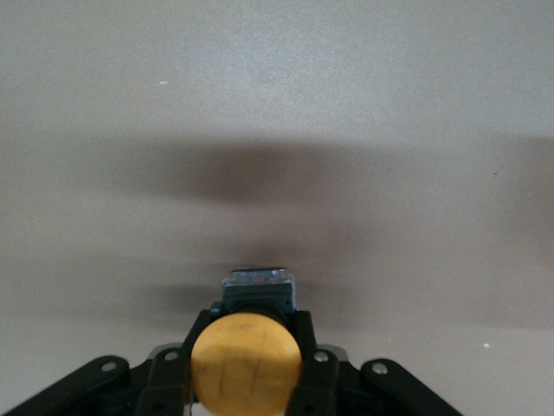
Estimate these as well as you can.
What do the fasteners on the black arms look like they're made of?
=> They look like metal.
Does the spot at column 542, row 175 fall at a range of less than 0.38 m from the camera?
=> Yep
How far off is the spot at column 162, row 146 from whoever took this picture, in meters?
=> 0.171 m
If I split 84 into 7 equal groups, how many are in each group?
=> There are 12 in each group.
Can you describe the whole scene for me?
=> A black gripper reaches in from the bottom of the view, with a round yellow-orange piece at its centre and a clear, dark-backed tip just above it. Behind it is a plain, pale greyish surface with soft brownish shadows across it and a few tiny specks.
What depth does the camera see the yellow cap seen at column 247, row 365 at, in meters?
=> 0.110 m
